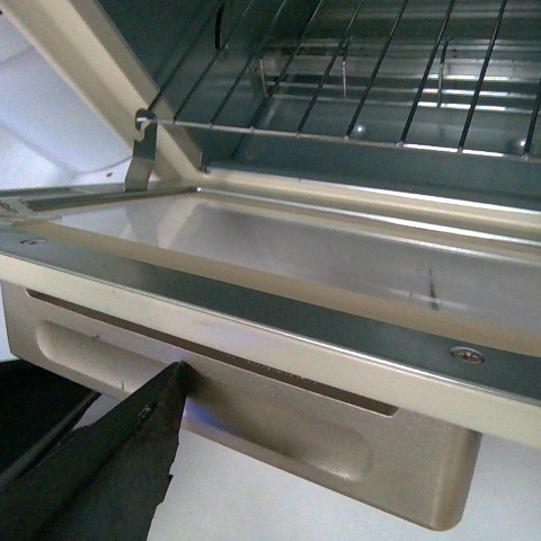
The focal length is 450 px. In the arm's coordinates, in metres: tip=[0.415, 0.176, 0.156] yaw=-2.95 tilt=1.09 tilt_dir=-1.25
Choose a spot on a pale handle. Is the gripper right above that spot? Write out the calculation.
Pale handle: pixel (248, 405)
Going straight down, the gripper lands at: (362, 376)
Offset right in the image ~ -0.024 m
Offset up in the image ~ -0.008 m
Image right, in the arm's axes = (cos(yaw), sin(yaw)) = (cos(-2.95), sin(-2.95)) = (-0.982, -0.190)
Image up, in the arm's axes = (-sin(yaw), cos(yaw)) = (0.190, -0.982)
Move = offset right * image right + offset up * image up = -0.024 * (-0.982, -0.190) + (-0.008) * (0.190, -0.982) = (0.022, 0.012) m
New position = tip + move = (0.415, 0.176) + (0.022, 0.012) = (0.437, 0.188) m
Distance to move = sqrt(0.022**2 + 0.012**2) = 0.025 m
Lined up (within 0.02 m)? 0.025 >= 0.02, so no
